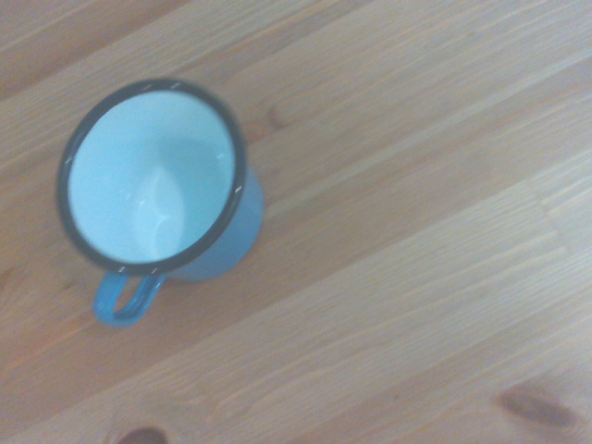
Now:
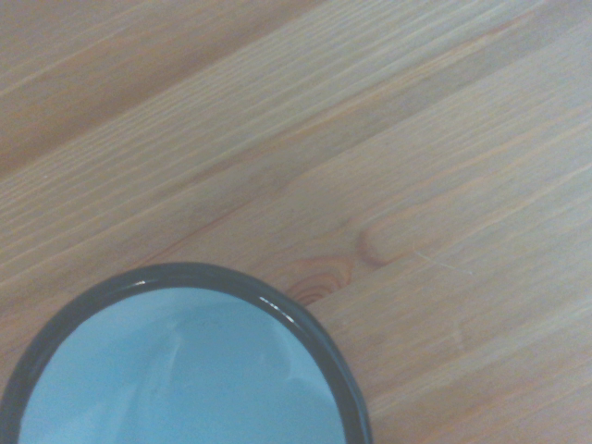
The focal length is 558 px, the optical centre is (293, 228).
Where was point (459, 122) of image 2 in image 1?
[336, 39]
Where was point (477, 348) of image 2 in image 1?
[333, 173]
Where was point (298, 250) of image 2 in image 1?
hidden
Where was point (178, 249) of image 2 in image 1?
hidden
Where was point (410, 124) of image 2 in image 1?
[306, 40]
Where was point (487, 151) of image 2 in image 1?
[351, 56]
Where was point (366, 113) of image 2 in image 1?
[281, 33]
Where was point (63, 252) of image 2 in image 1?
hidden
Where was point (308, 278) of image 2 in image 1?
hidden
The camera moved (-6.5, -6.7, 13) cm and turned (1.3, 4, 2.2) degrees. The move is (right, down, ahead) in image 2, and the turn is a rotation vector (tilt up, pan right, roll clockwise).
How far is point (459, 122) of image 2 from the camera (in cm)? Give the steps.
In image 1: (336, 39)
Lens distortion: small
Corrected for the turn = (336, 39) rotated by (-1.3, -4, -2.2) degrees = (290, 53)
Parallax in x = 290 - 459 = -169 px
Pixels from centre = 290 - 293 = -3 px
Depth = (focal length * move right - pixels from centre * move ahead) / parallax = (558 * (-6.5) - (-3) * 13) / (-169) = (-3627 - (-39)) / (-169) = -3588 / (-169) = 21.2 cm
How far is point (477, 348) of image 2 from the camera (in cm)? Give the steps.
In image 1: (333, 173)
Lens distortion: small
Corrected for the turn = (333, 173) rotated by (-1.3, -4, -2.2) degrees = (292, 185)
Parallax in x = 292 - 477 = -185 px
Pixels from centre = 292 - 293 = -1 px
Depth = (focal length * move right - pixels from centre * move ahead) / parallax = (558 * (-6.5) - (-1) * 13) / (-185) = (-3627 - (-13)) / (-185) = -3614 / (-185) = 19.5 cm
